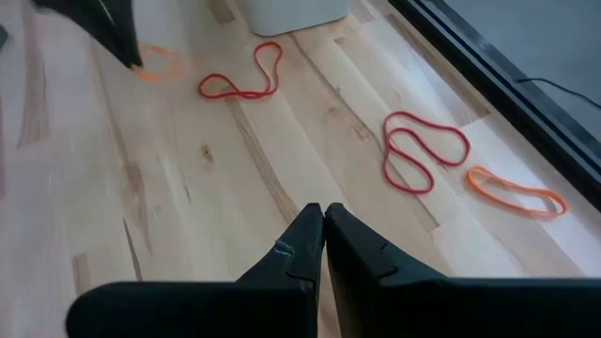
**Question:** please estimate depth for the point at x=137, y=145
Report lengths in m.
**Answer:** 0.287 meters.

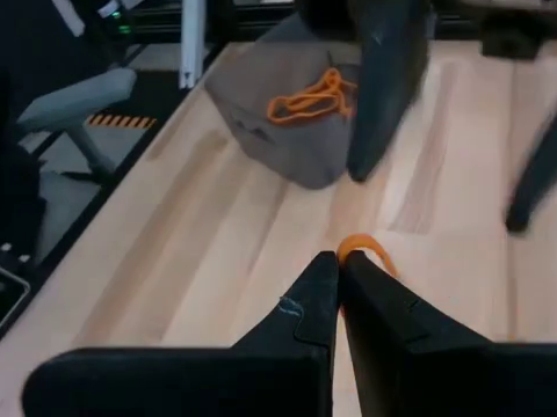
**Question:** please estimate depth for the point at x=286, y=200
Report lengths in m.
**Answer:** 0.343 meters.

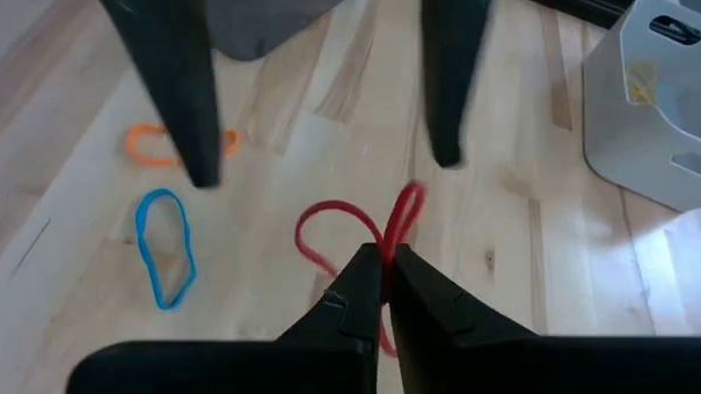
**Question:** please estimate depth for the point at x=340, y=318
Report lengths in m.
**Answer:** 0.064 meters.

